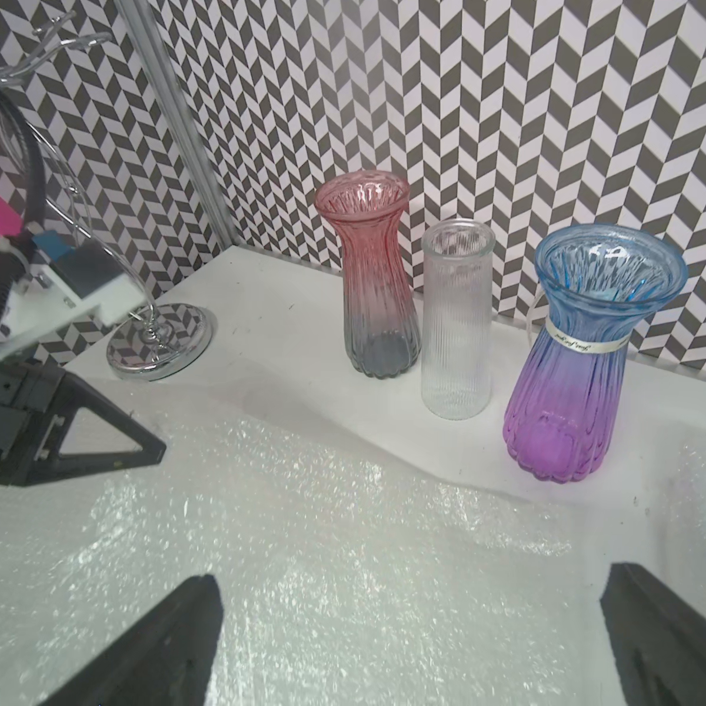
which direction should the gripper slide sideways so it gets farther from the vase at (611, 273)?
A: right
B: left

B

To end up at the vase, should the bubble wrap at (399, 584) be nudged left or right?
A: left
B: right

B

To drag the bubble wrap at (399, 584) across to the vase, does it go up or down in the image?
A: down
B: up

B

